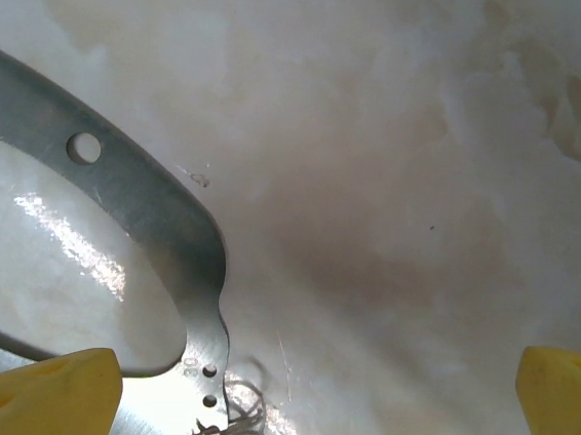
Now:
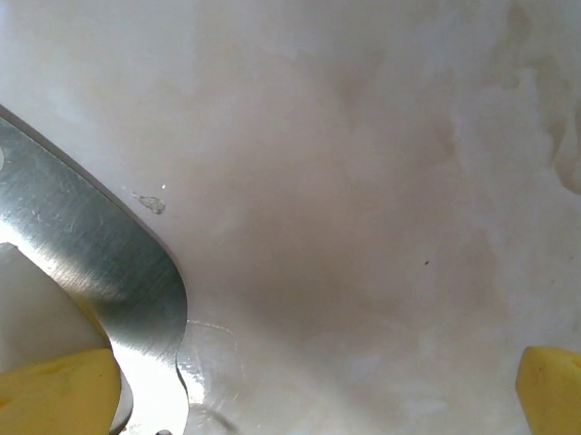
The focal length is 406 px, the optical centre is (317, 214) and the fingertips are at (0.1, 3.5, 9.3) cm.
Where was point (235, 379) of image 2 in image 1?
[268, 325]
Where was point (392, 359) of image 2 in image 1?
[408, 317]
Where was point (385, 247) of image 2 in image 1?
[391, 213]
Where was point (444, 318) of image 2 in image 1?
[456, 281]
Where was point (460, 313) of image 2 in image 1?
[471, 277]
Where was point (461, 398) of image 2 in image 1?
[481, 360]
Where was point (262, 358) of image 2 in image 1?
[290, 308]
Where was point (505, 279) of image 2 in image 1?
[515, 245]
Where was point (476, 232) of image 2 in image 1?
[479, 199]
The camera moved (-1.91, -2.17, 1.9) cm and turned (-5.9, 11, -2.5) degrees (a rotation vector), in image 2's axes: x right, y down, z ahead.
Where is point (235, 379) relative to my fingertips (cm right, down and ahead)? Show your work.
In image 1: (268, 325)
Lens distortion: small
Without the rotation = (268, 325) rotated by (5.9, -11, 2.5) degrees = (184, 281)
Shift in y = 281 - 379 = -98 px
Pixels from centre = 281 - 214 = 67 px
Depth = (focal length × move down - pixels from centre × move ahead) / shift = (406 × (-2.17) - 67 × 1.9) / (-98) = (-881.02 - 127.3) / (-98) = -1008.32 / (-98) = 10.3 cm
Right of the camera = (x - centre x) × depth / focal length = (235 - 317) × 10.3 / 406 = -2.1 cm
Down from the camera = (y - centre y) × depth / focal length = (379 - 214) × 10.3 / 406 = 4.2 cm
From the fingertips = (right, down, depth) - fingertips = (-2.1, 4.2, 10.3) - (0.1, 3.5, 9.3) = (-2.2, 0.7, 1.0) cm
If I closed now, would that point be between the fingertips? maybe
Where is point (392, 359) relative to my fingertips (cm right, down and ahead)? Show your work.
In image 1: (408, 317)
Lens distortion: small
Without the rotation = (408, 317) rotated by (5.9, -11, 2.5) degrees = (324, 274)
Shift in y = 274 - 359 = -85 px
Pixels from centre = 274 - 214 = 60 px
Depth = (focal length × move down - pixels from centre × move ahead) / shift = (406 × (-2.17) - 60 × 1.9) / (-85) = (-881.02 - 114) / (-85) = -995.02 / (-85) = 11.7 cm
Right of the camera = (x - centre x) × depth / focal length = (392 - 317) × 11.7 / 406 = 2.2 cm
Down from the camera = (y - centre y) × depth / focal length = (359 - 214) × 11.7 / 406 = 4.2 cm
From the fingertips = (right, down, depth) - fingertips = (2.2, 4.2, 11.7) - (0.1, 3.5, 9.3) = (2.1, 0.7, 2.4) cm
If I closed now, would that point be between the fingertips? no
